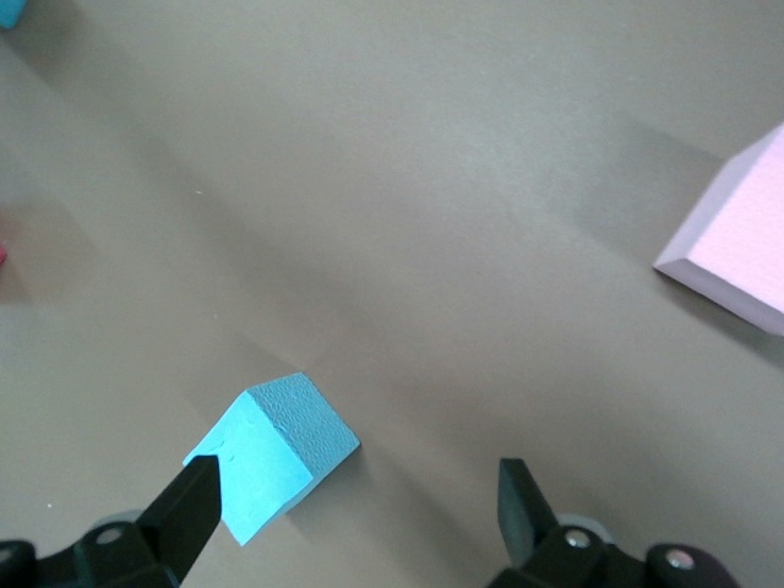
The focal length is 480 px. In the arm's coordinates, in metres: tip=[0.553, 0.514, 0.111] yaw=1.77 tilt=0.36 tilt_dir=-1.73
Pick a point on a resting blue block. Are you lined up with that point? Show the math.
Resting blue block: pixel (278, 440)
Going straight down, the gripper lands at: (444, 397)
Gap right in the image ~ -0.074 m
Gap up in the image ~ -0.015 m
Image right, in the arm's axes = (cos(yaw), sin(yaw)) = (cos(1.77), sin(1.77)) = (-0.198, 0.980)
Image up, in the arm's axes = (-sin(yaw), cos(yaw)) = (-0.980, -0.198)
Move = gap right * image right + gap up * image up = -0.074 * (-0.198, 0.980) + (-0.015) * (-0.980, -0.198) = (0.029, -0.070) m
Target = tip + move = (0.553, 0.514) + (0.029, -0.070) = (0.582, 0.444) m
Length of the move = sqrt(0.029**2 + (-0.070)**2) = 0.076 m
Lined up (within 0.02 m)? 0.076 >= 0.02, so no
